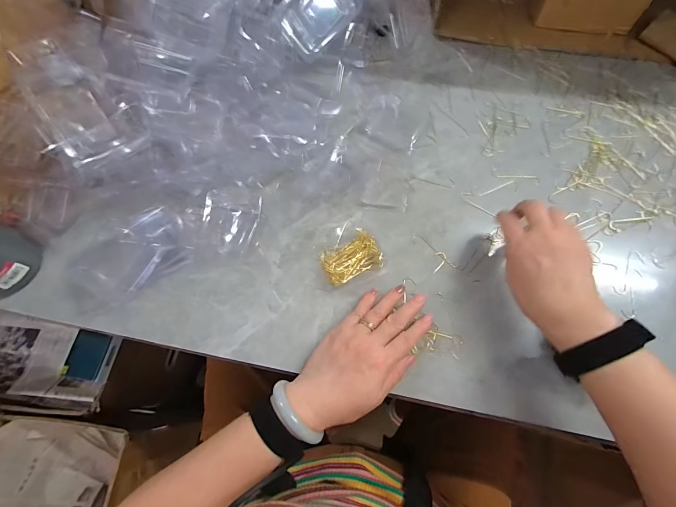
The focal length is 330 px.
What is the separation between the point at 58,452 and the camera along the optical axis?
814 millimetres

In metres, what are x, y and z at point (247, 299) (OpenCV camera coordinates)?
(-0.106, 0.054, 0.388)

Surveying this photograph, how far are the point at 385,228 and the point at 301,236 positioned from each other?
10.7 cm

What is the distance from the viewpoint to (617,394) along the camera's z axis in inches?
9.69

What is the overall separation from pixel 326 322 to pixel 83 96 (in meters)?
0.397

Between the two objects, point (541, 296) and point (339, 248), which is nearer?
point (541, 296)

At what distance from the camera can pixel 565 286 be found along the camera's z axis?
0.285 meters

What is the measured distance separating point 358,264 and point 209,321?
0.604ft

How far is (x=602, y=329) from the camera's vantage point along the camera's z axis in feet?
0.851

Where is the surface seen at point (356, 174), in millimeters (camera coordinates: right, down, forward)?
(26, -107, 443)

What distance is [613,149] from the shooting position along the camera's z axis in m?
0.451

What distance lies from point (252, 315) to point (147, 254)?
148 mm

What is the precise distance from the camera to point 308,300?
38.4 centimetres

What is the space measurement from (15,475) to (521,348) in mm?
1040

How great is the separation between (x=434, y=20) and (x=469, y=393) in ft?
1.771

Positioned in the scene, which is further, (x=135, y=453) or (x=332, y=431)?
(x=332, y=431)

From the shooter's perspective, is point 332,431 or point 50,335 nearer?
point 50,335

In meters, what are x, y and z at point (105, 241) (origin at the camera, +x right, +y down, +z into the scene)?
(-0.285, -0.014, 0.410)

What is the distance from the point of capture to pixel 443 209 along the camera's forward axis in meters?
0.418

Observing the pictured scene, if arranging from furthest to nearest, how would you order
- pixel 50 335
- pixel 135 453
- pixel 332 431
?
pixel 332 431
pixel 50 335
pixel 135 453

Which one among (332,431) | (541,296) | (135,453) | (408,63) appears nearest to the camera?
(541,296)

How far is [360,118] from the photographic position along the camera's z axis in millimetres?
482

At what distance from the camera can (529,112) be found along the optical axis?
47.4 centimetres
